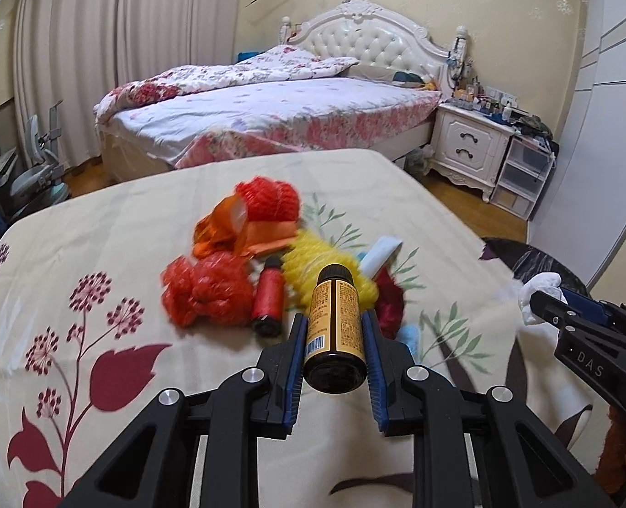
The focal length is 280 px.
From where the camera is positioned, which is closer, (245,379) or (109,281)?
(245,379)

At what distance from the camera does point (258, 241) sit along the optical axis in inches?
10.54

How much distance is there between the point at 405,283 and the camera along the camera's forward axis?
245 millimetres

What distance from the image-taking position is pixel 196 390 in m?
0.164

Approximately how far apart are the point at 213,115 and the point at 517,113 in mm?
1898

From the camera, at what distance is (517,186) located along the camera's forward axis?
1.487 m

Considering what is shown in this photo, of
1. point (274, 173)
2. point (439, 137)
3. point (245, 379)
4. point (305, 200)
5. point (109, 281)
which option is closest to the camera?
point (245, 379)

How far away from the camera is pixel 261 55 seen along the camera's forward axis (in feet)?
6.810

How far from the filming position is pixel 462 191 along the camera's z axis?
1.736m

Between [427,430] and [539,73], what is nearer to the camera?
[427,430]

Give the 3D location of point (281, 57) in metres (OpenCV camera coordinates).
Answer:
(-0.321, -1.759, 2.062)

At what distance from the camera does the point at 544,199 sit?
1.346 metres

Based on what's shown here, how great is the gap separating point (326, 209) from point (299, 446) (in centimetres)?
25.7

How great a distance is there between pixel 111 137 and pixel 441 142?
2188 mm

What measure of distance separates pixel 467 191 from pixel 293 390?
207.4cm

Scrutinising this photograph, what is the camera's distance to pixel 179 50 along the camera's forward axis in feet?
6.762

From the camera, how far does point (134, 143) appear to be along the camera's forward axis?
0.833 meters

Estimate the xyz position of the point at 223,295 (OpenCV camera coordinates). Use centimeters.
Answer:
(-6.2, 2.9, 18.7)

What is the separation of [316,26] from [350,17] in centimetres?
39.9

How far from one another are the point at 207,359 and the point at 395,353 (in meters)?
0.149

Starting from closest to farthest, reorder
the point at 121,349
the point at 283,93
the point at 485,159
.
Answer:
1. the point at 121,349
2. the point at 283,93
3. the point at 485,159

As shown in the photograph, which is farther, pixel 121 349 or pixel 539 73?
pixel 539 73

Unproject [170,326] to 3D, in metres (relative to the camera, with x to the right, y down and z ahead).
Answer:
(-0.116, 0.058, 0.201)
